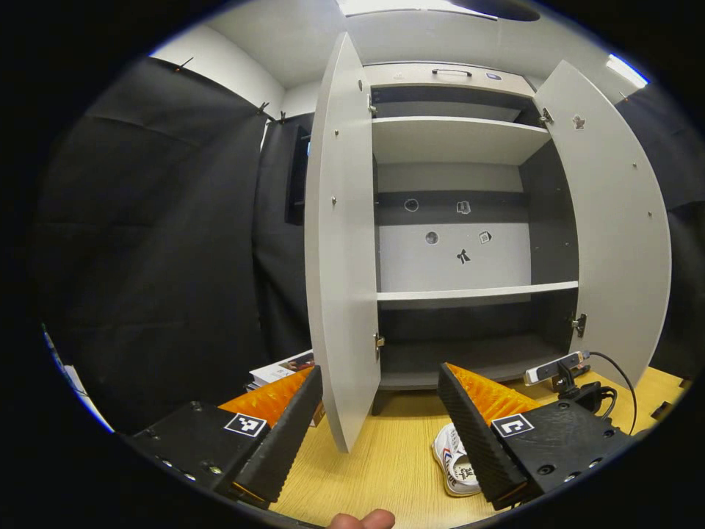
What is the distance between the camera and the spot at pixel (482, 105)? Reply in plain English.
It's about 0.46 meters away.
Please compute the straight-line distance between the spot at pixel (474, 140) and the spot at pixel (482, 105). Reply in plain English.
My estimate is 0.18 meters.
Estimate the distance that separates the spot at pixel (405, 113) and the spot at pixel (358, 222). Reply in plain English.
Around 0.56 meters.
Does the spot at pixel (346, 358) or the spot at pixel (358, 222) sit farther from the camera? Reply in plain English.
The farther one is the spot at pixel (358, 222).
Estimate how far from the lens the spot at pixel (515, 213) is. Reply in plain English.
It's 0.59 meters away.
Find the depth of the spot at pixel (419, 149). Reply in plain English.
0.57 meters, roughly.
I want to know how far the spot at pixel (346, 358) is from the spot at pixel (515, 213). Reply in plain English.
0.68 meters
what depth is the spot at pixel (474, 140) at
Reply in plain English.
0.48 meters.
